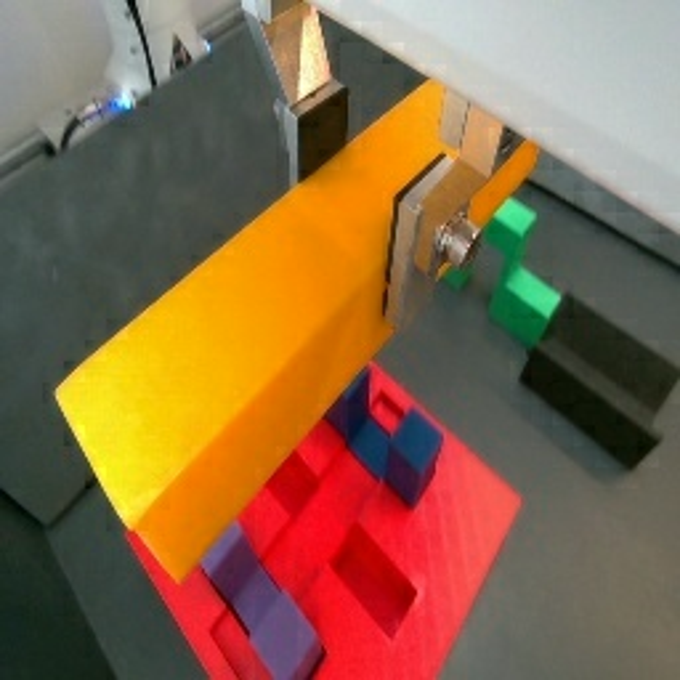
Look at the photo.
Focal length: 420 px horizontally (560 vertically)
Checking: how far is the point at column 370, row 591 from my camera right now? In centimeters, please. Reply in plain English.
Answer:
Looking through the camera, the point at column 370, row 591 is about 34.8 cm away.
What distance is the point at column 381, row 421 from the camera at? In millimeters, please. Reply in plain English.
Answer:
Measured from the camera, the point at column 381, row 421 is 382 mm away.
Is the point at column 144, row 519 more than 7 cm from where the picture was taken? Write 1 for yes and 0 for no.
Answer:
1
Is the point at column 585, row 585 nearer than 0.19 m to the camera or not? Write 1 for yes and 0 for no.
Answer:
0
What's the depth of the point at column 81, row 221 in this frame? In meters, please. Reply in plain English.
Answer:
Measured from the camera, the point at column 81, row 221 is 0.402 m away.
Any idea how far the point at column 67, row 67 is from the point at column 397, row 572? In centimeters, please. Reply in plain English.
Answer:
The 3D distance between the point at column 67, row 67 and the point at column 397, row 572 comes to 84.1 cm.
